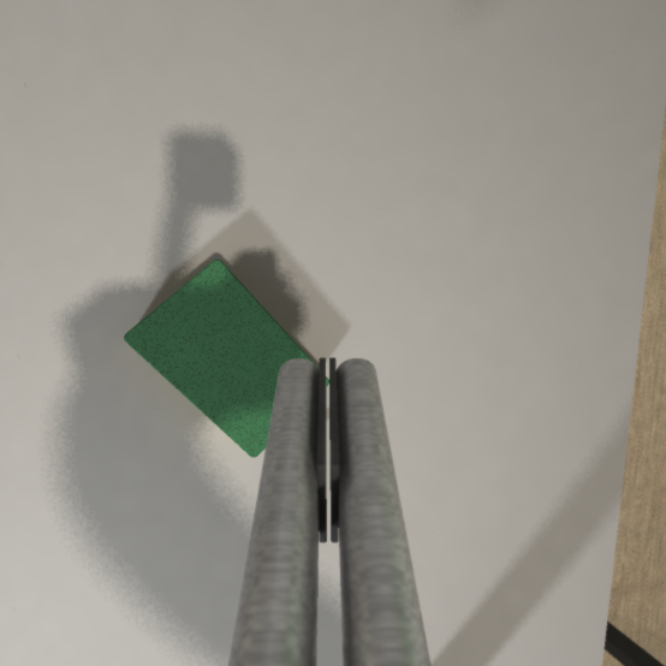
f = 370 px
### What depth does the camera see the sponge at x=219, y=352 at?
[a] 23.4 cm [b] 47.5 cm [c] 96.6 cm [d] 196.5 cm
a

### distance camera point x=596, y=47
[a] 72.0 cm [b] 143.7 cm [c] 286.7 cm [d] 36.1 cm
d

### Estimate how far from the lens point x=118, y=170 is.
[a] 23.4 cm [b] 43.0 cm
a

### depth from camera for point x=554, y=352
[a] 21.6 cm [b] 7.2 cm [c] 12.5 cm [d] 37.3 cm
d

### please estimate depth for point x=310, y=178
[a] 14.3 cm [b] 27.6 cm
b

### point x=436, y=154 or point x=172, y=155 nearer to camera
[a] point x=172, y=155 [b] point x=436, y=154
a

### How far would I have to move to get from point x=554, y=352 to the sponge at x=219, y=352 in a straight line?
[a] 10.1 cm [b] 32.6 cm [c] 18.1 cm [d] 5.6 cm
b

